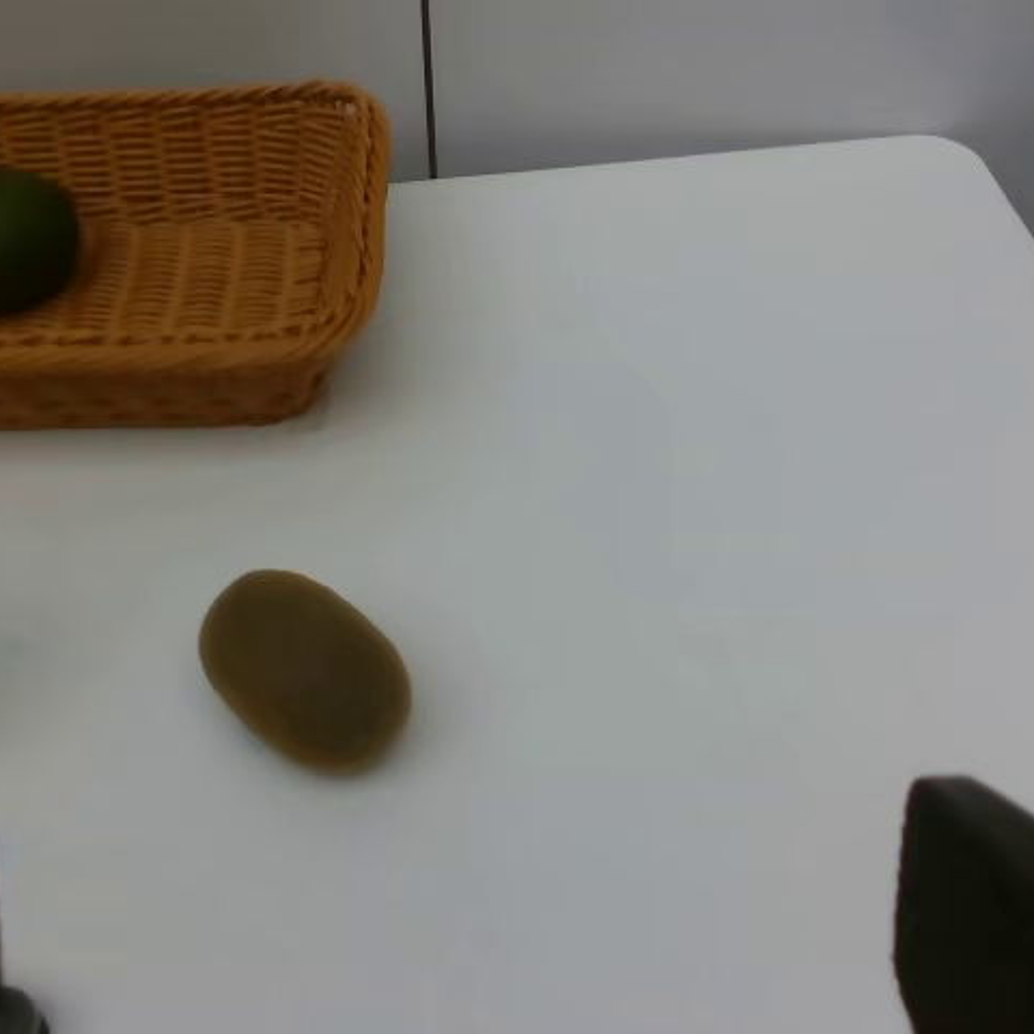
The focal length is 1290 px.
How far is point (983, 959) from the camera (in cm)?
10.4
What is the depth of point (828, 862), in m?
0.41
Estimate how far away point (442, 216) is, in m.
0.67
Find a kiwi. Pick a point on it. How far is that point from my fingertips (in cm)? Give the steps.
Where the fingertips would meet: at (448, 859), depth ≈ 12.0 cm
Kiwi: at (304, 668), depth ≈ 42.5 cm
Forward = object depth − fingertip depth = 42.5 − 12.0 = 30.5 cm
Right of the fingertips ≈ -3.5 cm
Down from the fingertips ≈ 1.6 cm
Distance = √(forward² + right² + down²) = √(30.5² + (-3.5)² + 1.6²) = 30.7 cm
